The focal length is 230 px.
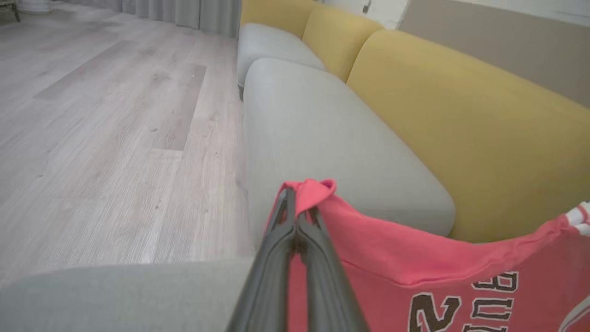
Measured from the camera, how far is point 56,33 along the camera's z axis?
1.655m

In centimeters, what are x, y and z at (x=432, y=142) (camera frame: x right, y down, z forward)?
(50.6, -12.4, 81.8)

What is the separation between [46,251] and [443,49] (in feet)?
5.004

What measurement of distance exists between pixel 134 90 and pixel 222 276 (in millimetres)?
1471

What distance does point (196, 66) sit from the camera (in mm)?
1863

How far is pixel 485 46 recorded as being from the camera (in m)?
0.959

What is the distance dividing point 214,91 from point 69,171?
1035 millimetres

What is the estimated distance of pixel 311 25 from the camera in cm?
212.2

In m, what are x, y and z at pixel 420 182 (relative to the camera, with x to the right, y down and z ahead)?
(0.378, 0.020, 0.671)

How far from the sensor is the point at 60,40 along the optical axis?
157.8 centimetres

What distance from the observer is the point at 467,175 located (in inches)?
27.20

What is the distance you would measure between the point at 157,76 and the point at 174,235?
134.6 centimetres

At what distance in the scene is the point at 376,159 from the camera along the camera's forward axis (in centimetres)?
68.2

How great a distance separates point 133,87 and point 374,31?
1.497m

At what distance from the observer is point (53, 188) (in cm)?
70.9

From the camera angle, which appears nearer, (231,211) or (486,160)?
(486,160)

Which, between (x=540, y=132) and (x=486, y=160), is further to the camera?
(x=486, y=160)

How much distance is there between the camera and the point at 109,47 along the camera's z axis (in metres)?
1.701

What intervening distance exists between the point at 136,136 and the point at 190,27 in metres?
2.620

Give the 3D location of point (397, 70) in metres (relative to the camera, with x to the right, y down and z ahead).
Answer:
(0.476, -0.491, 1.032)

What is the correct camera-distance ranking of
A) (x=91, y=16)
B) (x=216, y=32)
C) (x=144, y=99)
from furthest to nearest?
(x=216, y=32), (x=91, y=16), (x=144, y=99)

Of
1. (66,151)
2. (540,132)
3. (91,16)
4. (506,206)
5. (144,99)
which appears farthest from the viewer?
(91,16)
